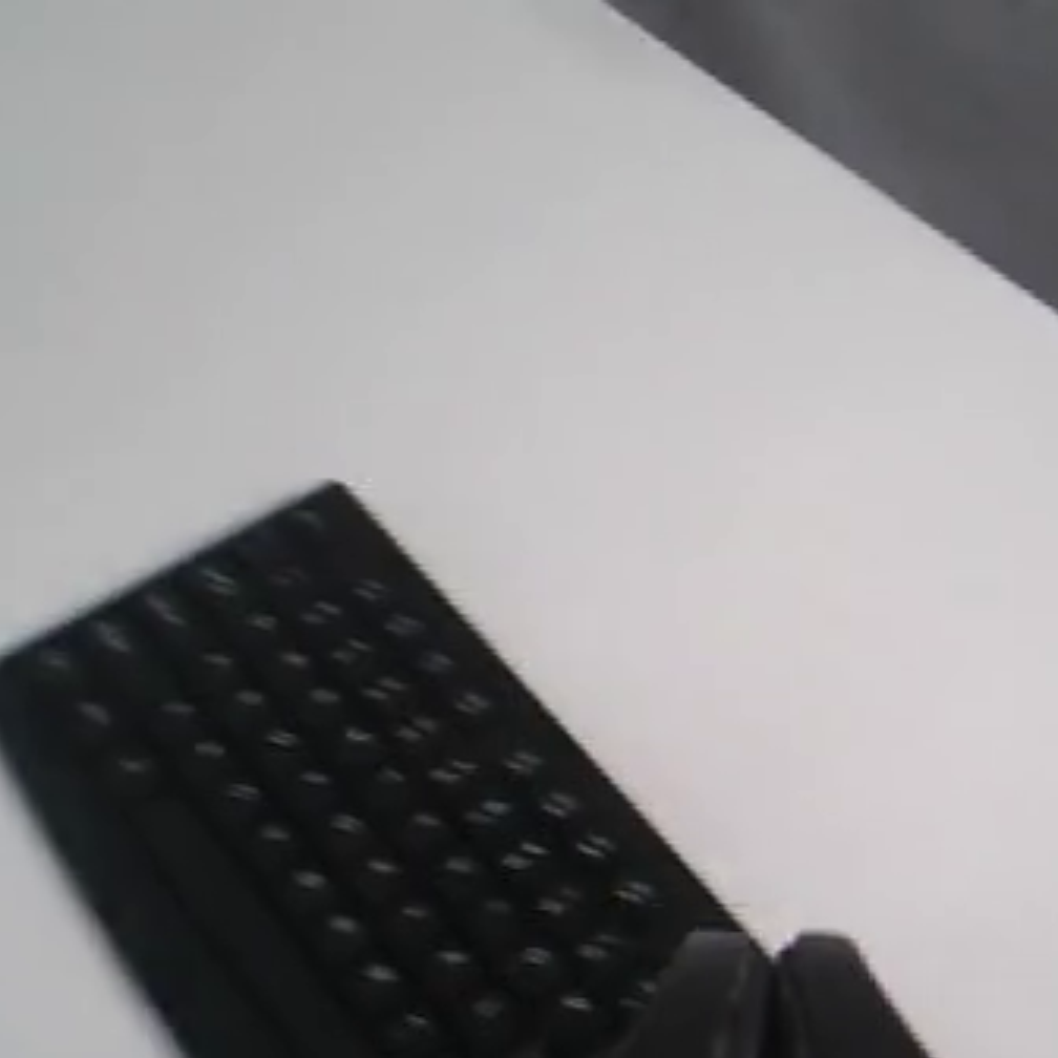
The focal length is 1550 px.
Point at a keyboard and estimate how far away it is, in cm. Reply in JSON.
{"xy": [395, 914], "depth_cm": 45.7}
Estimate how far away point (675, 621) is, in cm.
55.3
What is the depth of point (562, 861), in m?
0.470
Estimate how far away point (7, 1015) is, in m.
0.455
